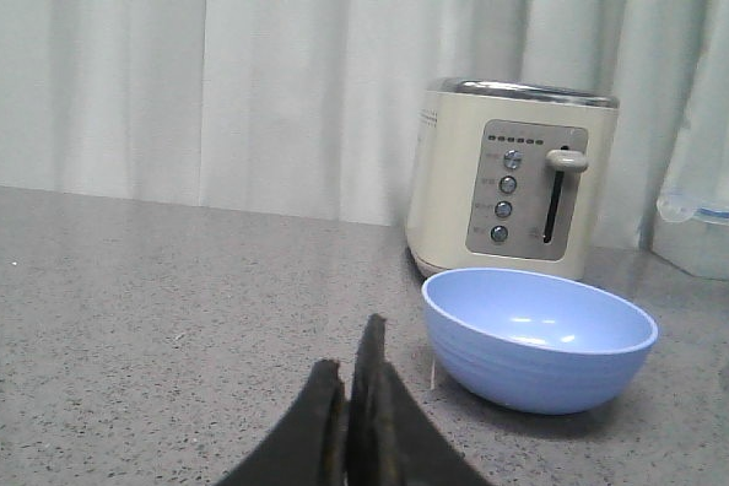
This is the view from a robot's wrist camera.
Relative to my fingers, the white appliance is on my right.
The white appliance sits 48.2 centimetres from the camera.
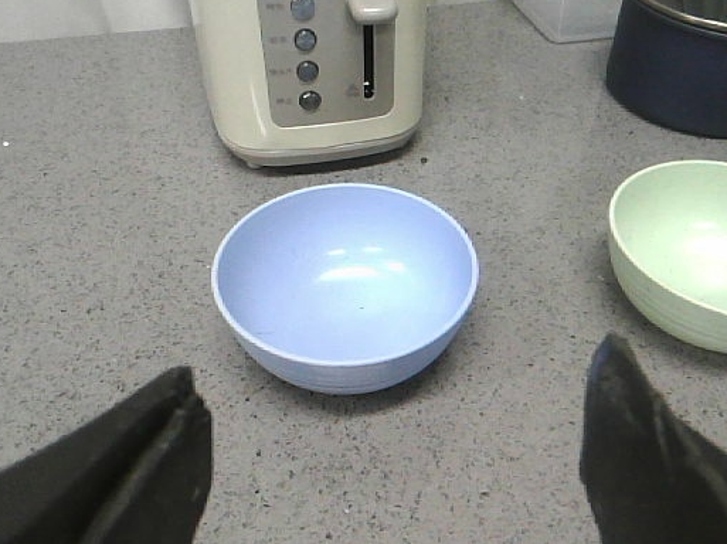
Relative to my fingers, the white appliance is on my left.
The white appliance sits 42.8 centimetres from the camera.
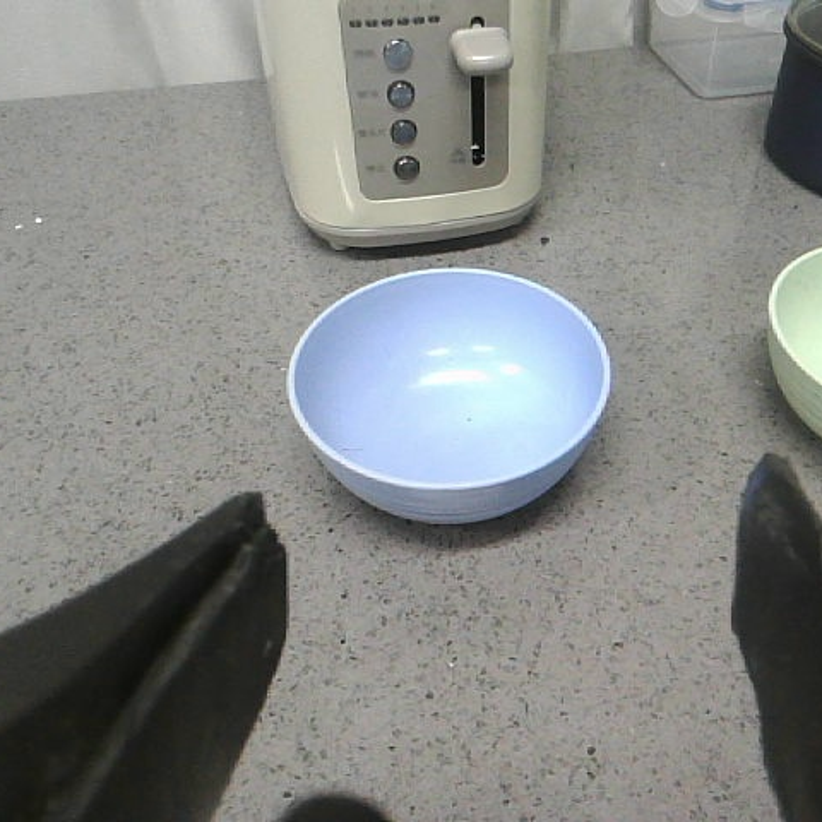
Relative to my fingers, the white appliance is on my left.
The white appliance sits 42.9 centimetres from the camera.
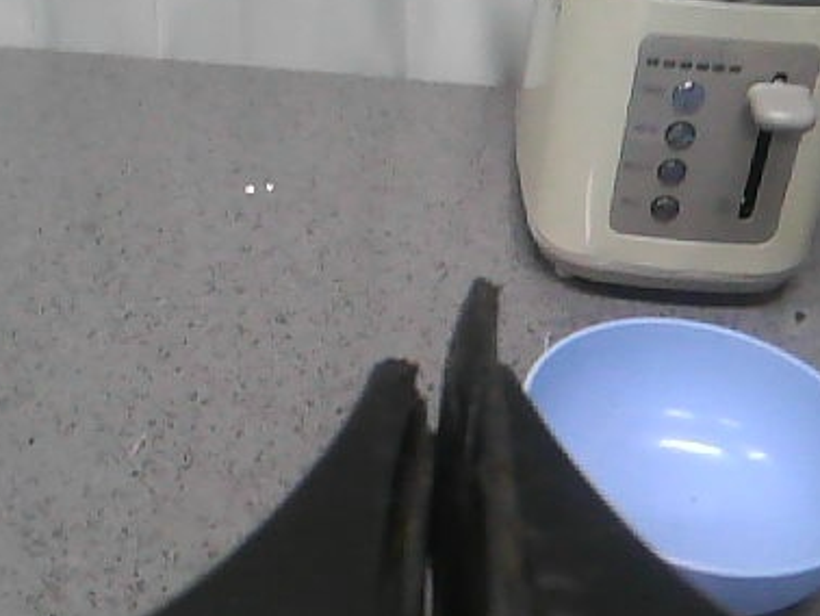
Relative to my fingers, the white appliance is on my right.
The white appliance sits 47.0 centimetres from the camera.
